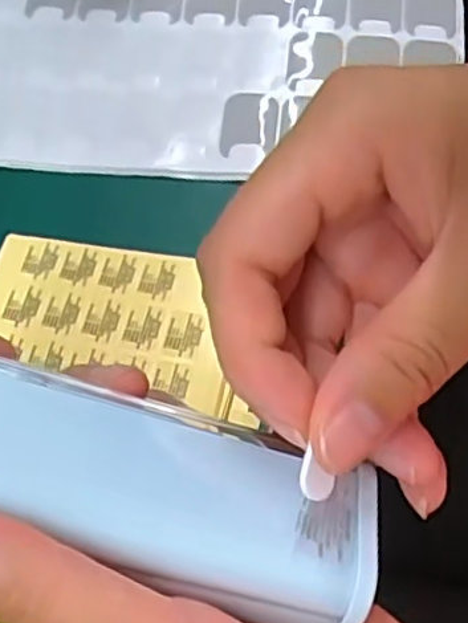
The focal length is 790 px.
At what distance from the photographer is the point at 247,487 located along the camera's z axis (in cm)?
16.8

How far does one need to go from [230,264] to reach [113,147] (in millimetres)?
206

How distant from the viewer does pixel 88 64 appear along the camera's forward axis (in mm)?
375

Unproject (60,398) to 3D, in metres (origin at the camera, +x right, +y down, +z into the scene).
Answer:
(-0.037, 0.019, 0.172)

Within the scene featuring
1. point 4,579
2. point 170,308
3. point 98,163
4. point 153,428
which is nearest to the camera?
point 4,579

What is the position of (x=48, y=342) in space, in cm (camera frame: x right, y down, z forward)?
(-7.4, 1.2, 31.8)

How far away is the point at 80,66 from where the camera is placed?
374 millimetres

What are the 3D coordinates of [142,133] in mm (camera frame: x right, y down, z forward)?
(-41, -80, 354)

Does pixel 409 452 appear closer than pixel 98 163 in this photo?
Yes

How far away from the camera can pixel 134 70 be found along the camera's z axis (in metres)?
0.37

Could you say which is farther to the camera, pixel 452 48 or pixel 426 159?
pixel 452 48

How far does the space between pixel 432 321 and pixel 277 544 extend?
5.5 cm

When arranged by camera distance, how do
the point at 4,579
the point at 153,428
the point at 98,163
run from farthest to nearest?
the point at 98,163
the point at 153,428
the point at 4,579

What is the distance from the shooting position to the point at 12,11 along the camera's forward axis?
15.44 inches

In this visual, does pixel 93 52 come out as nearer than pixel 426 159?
No

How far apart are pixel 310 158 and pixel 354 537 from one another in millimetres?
80

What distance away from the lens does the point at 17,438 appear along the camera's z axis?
0.17m

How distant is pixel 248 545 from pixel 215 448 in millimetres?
22

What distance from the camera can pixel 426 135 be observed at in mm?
159

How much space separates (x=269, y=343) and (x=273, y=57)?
23.6 centimetres

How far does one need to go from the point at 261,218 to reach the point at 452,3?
26.8cm

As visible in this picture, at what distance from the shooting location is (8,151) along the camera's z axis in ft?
1.16

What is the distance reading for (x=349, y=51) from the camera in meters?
0.37
